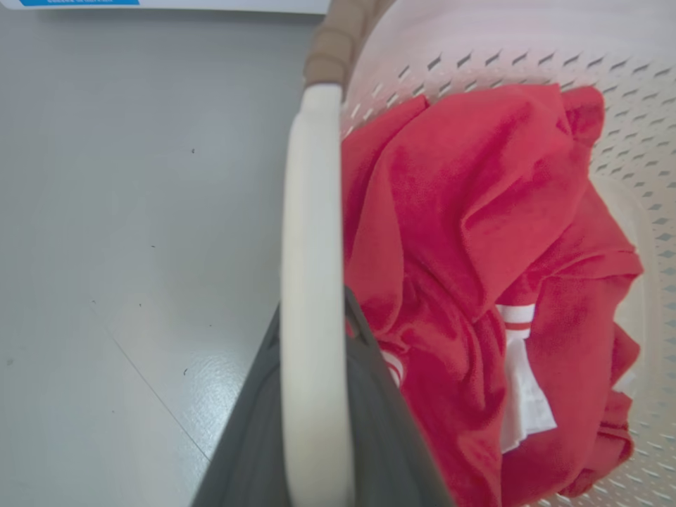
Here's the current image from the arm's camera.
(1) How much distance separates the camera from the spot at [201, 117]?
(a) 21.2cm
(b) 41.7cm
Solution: (a)
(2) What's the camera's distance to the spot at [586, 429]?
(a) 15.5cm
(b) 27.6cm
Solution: (a)
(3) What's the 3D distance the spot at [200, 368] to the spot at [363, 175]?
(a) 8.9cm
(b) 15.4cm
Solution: (b)
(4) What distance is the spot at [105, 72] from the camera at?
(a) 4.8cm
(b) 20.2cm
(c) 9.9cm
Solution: (b)
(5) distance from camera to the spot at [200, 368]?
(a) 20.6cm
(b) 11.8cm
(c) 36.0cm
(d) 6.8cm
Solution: (a)
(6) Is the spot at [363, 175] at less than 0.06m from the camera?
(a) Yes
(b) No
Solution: (b)
